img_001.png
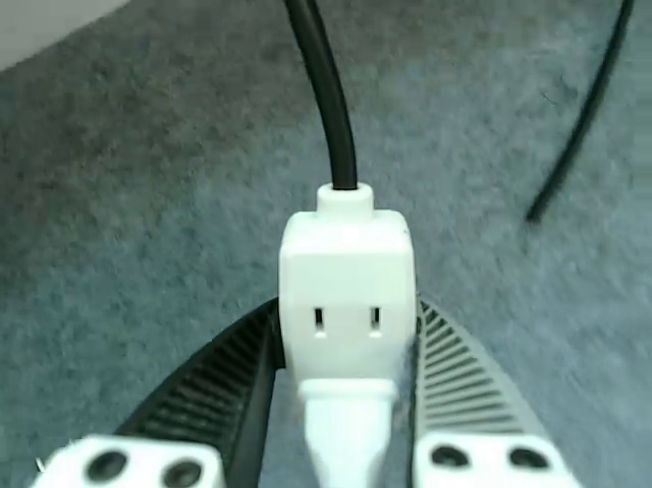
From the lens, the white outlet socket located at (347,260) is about 11 cm away.
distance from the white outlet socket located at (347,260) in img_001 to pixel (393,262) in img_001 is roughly 1 cm
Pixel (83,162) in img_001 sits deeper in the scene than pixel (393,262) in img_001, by 12 cm.
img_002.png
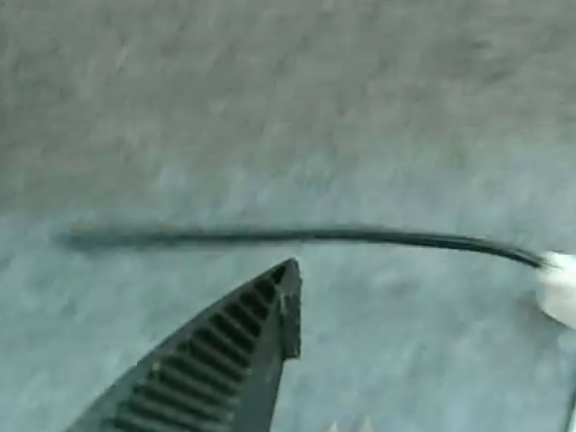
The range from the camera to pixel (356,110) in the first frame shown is 22 cm.
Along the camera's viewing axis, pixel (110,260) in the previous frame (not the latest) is 22 cm out.
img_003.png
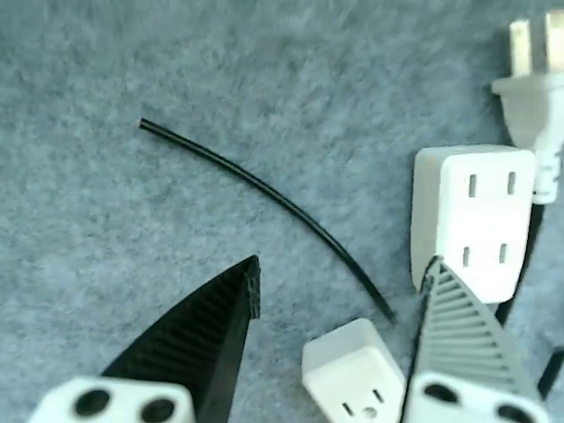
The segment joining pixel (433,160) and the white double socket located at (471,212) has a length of 2 cm.
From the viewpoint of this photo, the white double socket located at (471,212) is 13 cm away.
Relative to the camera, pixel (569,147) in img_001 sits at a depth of 20 cm.
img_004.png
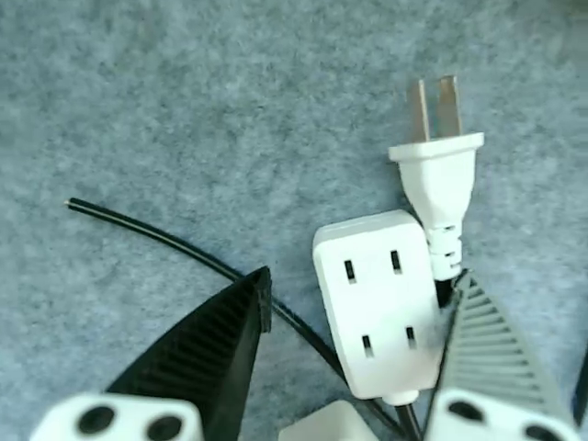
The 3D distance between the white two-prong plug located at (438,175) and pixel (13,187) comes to 13 cm.
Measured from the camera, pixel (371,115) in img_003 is 13 cm away.
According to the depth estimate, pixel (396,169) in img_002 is 22 cm from the camera.
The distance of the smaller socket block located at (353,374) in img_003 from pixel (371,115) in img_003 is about 9 cm.
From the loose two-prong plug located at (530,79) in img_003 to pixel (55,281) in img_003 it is 18 cm.
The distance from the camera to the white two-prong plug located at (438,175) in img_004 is 11 cm.
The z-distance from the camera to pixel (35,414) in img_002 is 21 cm.
